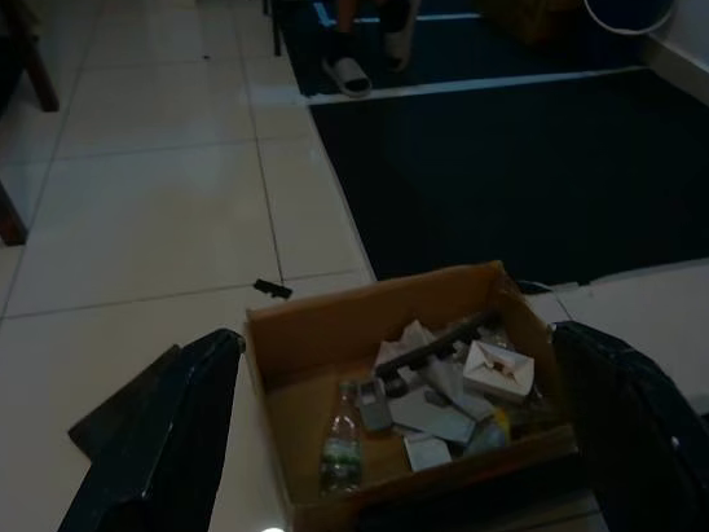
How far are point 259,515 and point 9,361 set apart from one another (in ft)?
1.74

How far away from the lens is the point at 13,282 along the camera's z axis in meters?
1.04

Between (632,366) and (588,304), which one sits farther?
(588,304)

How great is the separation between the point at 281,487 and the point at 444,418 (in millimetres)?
309

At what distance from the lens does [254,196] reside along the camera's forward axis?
1.26 meters

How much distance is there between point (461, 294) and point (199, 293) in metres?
0.51

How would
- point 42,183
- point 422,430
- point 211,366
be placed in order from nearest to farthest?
point 211,366
point 422,430
point 42,183

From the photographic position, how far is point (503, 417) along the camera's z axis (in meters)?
0.84

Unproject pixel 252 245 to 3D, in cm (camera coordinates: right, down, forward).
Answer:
(-22.1, -4.4, 114.8)

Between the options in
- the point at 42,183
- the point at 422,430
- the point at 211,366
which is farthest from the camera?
the point at 42,183

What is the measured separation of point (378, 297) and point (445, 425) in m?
0.23

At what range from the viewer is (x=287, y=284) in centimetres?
108.1

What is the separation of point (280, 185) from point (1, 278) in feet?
2.04

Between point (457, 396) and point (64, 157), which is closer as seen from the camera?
point (457, 396)

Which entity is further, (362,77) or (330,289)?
(362,77)

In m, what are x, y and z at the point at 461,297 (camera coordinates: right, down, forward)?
(0.186, 0.055, 0.927)

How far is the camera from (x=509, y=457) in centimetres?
71.0

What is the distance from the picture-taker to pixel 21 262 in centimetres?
107.7

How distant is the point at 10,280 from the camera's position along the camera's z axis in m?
1.04

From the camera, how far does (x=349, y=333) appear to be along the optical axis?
89.7 centimetres

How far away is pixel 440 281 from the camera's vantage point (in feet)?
2.92

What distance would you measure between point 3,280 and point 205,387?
1169 mm

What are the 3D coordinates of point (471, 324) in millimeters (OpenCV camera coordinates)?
(199, 100, 905)
